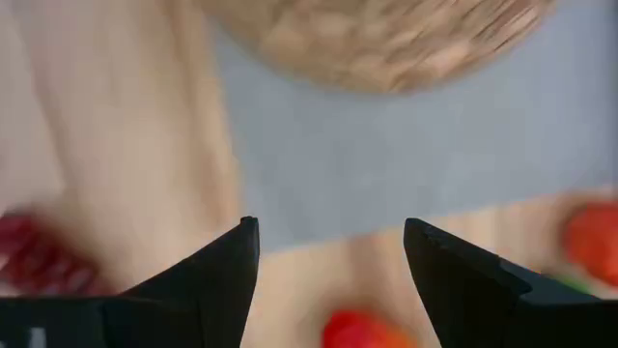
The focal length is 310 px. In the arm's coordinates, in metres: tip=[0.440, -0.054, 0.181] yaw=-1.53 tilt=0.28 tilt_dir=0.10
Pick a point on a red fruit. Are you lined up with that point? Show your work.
Red fruit: at (591, 237)
Where the gripper would land: (322, 180)
Offset right in the image: about 0.232 m
Offset up in the image: about -0.045 m
Image right, in the arm's axes = (cos(yaw), sin(yaw)) = (cos(-1.53), sin(-1.53)) = (0.041, -0.999)
Image up, in the arm's axes = (-sin(yaw), cos(yaw)) = (0.999, 0.041)
Move = offset right * image right + offset up * image up = 0.232 * (0.041, -0.999) + (-0.045) * (0.999, 0.041) = (-0.035, -0.234) m
Target = tip + move = (0.440, -0.054) + (-0.035, -0.234) = (0.405, -0.288) m
Length of the move = sqrt((-0.035)^2 + (-0.234)^2) = 0.237 m
Lined up (within 0.02 m)? 0.237 >= 0.02, so no
